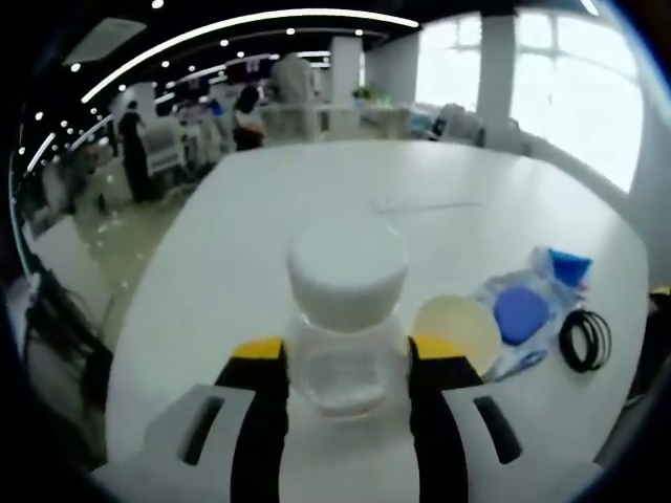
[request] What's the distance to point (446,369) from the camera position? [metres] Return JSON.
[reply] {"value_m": 0.068}
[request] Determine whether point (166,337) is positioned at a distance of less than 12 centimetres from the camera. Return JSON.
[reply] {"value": false}
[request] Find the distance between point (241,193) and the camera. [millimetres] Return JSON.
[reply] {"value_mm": 476}
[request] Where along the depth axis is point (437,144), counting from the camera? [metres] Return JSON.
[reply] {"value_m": 0.915}
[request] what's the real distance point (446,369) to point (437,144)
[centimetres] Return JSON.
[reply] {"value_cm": 108.1}
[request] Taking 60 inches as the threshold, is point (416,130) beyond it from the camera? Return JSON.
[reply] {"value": true}
